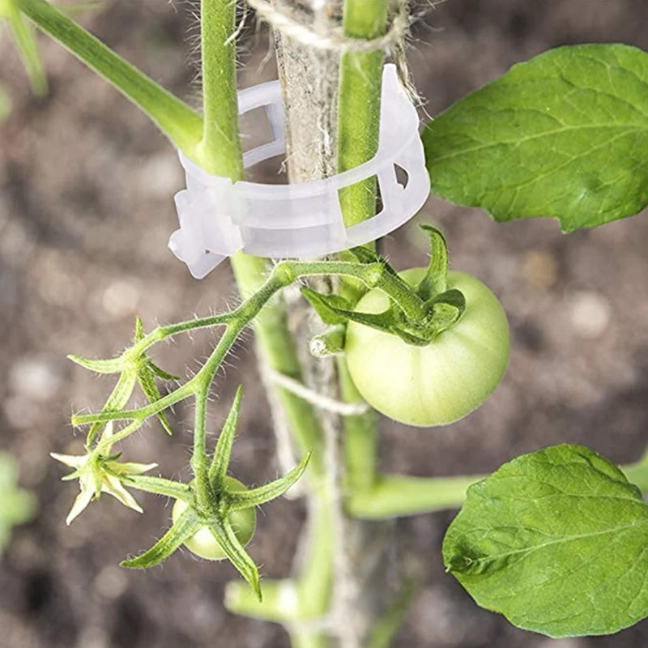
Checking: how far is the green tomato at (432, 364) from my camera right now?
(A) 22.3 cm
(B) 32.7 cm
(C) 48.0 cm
(A) 22.3 cm
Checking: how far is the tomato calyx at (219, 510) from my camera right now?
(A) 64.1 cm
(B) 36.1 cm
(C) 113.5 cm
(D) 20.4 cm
(D) 20.4 cm
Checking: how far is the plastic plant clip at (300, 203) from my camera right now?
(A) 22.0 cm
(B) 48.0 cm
(A) 22.0 cm
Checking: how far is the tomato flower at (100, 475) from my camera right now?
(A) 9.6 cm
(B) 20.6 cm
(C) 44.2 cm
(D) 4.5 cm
(B) 20.6 cm
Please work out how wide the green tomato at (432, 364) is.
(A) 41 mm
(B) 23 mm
(B) 23 mm
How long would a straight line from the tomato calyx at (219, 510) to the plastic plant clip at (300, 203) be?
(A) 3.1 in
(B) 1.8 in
(B) 1.8 in
